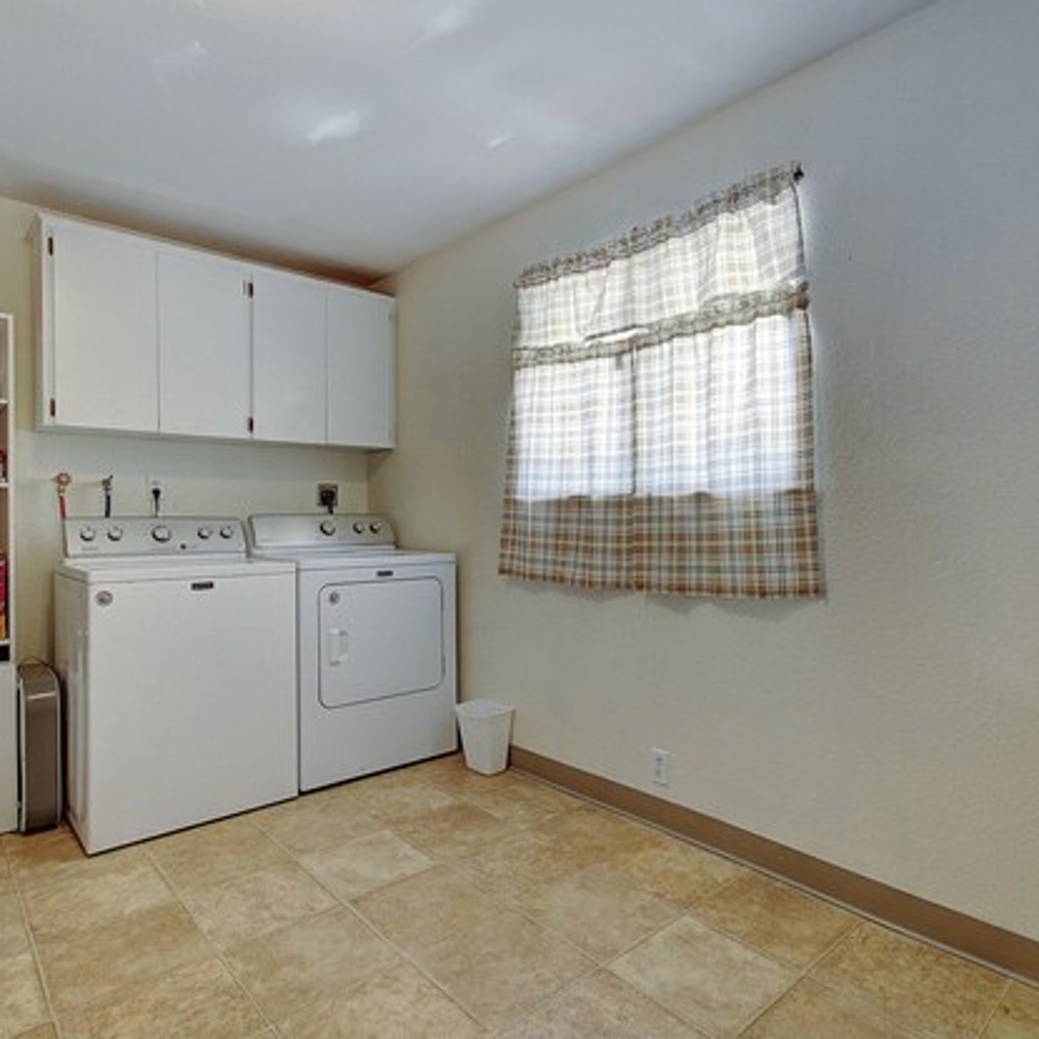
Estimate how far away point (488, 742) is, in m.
3.12
